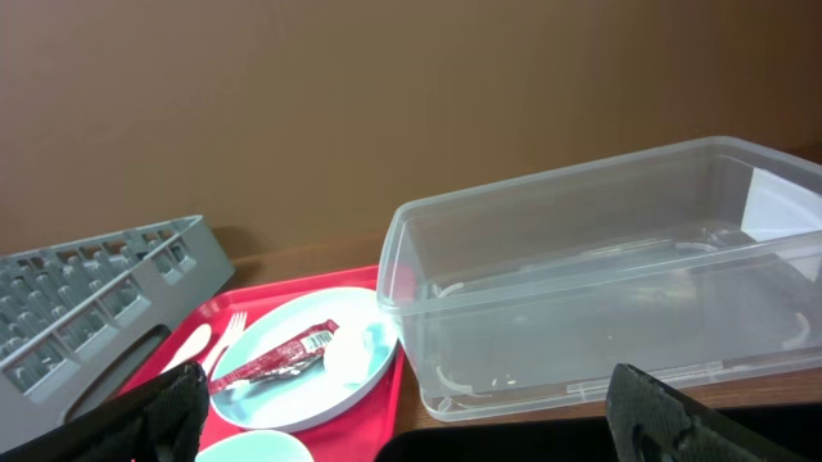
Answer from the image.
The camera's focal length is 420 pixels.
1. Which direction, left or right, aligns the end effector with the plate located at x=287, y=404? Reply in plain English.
Relative to my fingers, the plate located at x=287, y=404 is on my left.
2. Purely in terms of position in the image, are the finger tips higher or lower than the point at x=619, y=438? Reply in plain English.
In the image, the finger tips appear higher than the point at x=619, y=438.
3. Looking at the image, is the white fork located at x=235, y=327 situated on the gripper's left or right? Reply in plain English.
The white fork located at x=235, y=327 is positioned to the gripper's left.
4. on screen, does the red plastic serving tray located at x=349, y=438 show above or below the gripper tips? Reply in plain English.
The red plastic serving tray located at x=349, y=438 appears below the gripper tips in the image.
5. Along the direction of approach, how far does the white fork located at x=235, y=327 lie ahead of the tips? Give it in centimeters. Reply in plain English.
Ignoring sideways offset, the white fork located at x=235, y=327 is ahead of the fingertips along the approach axis by 32 centimeters.
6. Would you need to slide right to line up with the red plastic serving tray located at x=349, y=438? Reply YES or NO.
NO
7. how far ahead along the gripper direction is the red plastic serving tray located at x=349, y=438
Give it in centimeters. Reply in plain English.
Only counting the approach direction, the red plastic serving tray located at x=349, y=438 is forward of the fingertip plane by 14 centimeters.
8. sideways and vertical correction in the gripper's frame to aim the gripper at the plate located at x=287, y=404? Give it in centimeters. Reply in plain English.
The alignment correction needed for the plate located at x=287, y=404 in the gripper's frame is 10 centimeters to the left and 21 centimeters down.
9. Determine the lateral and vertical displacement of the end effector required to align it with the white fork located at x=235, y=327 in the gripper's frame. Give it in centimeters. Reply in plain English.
To center the white fork located at x=235, y=327 on the tool axis, the gripper moves 20 centimeters to the left and 23 centimeters down.
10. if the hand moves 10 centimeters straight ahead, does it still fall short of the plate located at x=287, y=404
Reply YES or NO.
YES
